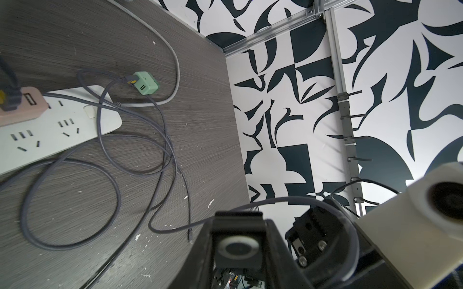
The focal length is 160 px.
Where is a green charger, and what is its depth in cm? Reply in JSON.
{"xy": [147, 85], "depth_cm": 34.1}
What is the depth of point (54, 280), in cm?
21.8
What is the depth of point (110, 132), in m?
0.299
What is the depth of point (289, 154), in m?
0.757
